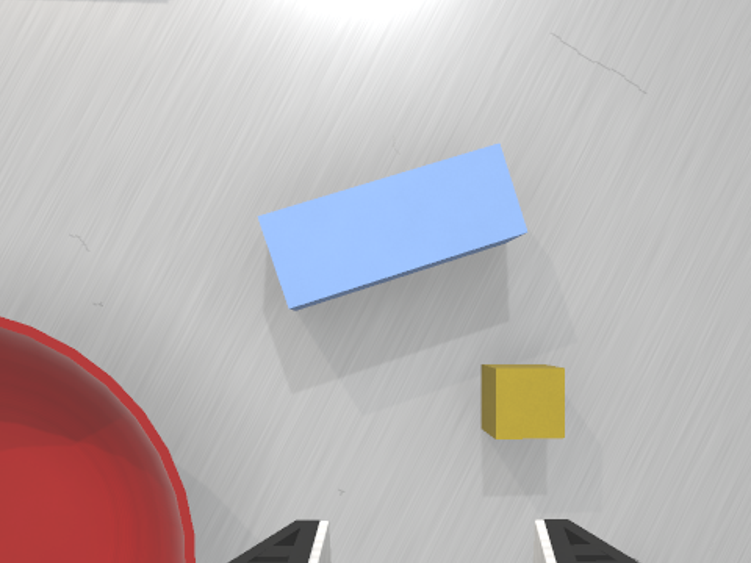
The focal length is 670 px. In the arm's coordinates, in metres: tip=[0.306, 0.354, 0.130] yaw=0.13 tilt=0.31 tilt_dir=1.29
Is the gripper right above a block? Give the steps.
Block: pixel (523, 401)
Where the gripper would land: (389, 446)
Gap right in the image: about 0.045 m
Gap up in the image: about 0.019 m
Image right, in the arm's axes = (cos(yaw), sin(yaw)) = (cos(0.13), sin(0.13)) = (0.992, 0.130)
Image up, in the arm's axes = (-sin(yaw), cos(yaw)) = (-0.130, 0.992)
Move = gap right * image right + gap up * image up = 0.045 * (0.992, 0.130) + 0.019 * (-0.130, 0.992) = (0.042, 0.025) m
Goal = tip + move = (0.306, 0.354) + (0.042, 0.025) = (0.348, 0.379) m
Length of the move = sqrt(0.042^2 + 0.025^2) = 0.049 m
Lined up (within 0.02 m)? 0.049 >= 0.02, so no
